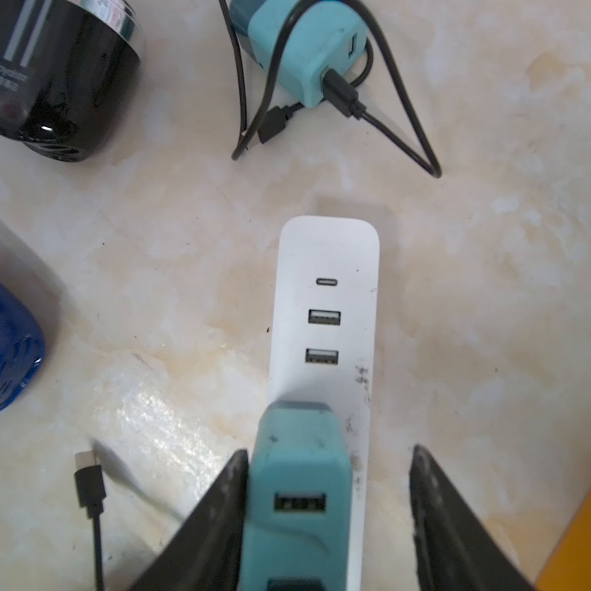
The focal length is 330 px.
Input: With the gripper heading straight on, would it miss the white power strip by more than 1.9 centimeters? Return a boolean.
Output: True
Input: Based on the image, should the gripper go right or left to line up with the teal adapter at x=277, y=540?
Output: Left.
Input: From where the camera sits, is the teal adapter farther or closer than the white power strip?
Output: Closer.
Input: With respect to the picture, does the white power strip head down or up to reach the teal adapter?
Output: Down.
